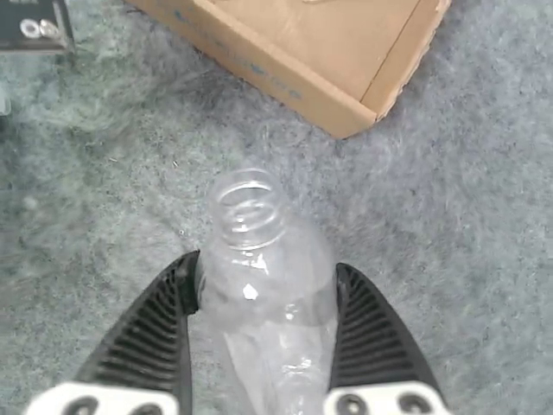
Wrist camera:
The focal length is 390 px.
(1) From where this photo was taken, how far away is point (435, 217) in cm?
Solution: around 23.7 cm
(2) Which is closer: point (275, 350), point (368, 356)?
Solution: point (368, 356)
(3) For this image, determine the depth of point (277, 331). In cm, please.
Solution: around 11.7 cm
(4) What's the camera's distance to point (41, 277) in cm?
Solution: around 20.9 cm
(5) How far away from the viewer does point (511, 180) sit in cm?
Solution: around 24.3 cm
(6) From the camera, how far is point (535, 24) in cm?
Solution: around 24.6 cm
